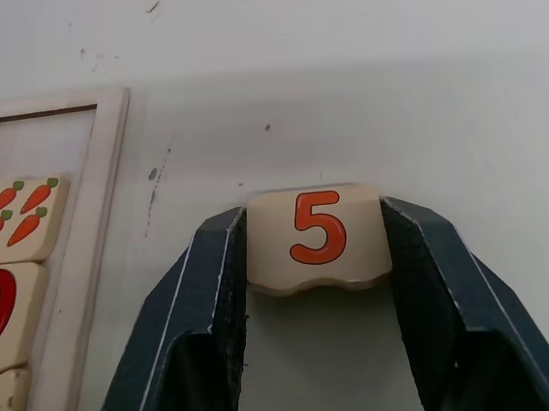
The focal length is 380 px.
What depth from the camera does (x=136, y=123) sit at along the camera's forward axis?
128mm

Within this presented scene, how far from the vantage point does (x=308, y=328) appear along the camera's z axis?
0.092 m

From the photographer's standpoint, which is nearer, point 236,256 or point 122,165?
point 236,256

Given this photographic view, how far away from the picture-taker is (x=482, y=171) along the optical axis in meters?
0.105

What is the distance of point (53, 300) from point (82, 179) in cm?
3.7

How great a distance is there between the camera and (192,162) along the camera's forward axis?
0.118 m

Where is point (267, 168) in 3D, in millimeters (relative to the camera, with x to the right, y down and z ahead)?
(-2, -11, 114)

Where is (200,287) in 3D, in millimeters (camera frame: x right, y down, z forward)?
(-13, 14, 66)

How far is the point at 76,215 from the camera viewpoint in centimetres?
11.0

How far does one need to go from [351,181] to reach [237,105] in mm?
47

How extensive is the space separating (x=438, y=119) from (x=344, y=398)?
83mm

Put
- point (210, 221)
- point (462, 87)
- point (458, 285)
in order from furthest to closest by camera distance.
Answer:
point (462, 87) → point (210, 221) → point (458, 285)

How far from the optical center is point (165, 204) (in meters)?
0.112

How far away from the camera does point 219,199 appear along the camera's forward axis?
111 millimetres

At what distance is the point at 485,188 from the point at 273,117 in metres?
0.066

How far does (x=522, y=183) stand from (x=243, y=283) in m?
0.080

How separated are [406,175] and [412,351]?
5.0 cm

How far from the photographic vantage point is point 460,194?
0.103 meters

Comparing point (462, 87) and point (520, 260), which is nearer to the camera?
point (520, 260)

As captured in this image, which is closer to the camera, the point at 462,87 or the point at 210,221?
the point at 210,221

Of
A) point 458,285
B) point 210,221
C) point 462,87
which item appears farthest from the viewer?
point 462,87

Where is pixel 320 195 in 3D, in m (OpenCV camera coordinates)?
(0.012, -0.003, 0.101)

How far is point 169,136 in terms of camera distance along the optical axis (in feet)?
0.405
